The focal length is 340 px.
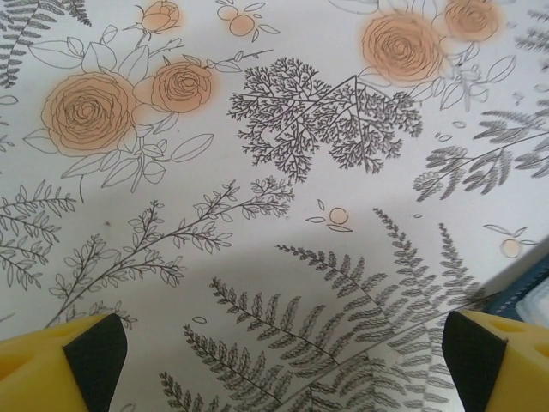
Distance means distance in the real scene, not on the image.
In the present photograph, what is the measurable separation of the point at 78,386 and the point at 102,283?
0.06 m

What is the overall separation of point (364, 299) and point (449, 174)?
0.07 meters

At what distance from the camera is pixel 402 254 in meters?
0.14

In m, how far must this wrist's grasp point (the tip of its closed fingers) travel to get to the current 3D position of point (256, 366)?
0.04

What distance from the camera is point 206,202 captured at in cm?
13.7

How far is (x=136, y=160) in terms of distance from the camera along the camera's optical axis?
5.53 inches

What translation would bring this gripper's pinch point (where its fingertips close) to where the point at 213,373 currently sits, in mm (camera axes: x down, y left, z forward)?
(27, 25, 28)

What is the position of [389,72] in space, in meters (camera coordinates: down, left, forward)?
(-0.063, -0.053, 0.157)

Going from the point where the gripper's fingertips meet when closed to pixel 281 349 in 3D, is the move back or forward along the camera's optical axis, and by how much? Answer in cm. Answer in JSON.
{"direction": "forward", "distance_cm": 3.1}

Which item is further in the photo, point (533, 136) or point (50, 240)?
point (533, 136)

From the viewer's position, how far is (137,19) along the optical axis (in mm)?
158

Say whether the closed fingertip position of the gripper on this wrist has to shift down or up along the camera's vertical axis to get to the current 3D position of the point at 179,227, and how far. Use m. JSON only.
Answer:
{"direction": "up", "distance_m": 0.026}

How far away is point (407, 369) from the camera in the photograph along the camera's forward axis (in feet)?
0.41

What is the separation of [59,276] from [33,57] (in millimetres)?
101

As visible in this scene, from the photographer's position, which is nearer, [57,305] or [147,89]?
[57,305]

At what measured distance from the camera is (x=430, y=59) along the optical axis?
0.16 metres

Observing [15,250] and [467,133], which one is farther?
[467,133]

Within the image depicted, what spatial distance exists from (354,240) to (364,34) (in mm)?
101

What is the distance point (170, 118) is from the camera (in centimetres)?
14.6

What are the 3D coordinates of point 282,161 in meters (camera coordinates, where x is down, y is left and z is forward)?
(-0.019, -0.002, 0.143)

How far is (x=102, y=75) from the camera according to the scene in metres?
0.15

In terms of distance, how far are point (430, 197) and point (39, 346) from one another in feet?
0.46

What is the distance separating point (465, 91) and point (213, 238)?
5.28 inches

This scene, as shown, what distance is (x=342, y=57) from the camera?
0.16 meters

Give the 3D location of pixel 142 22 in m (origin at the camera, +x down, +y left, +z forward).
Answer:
(-0.088, 0.064, 0.158)
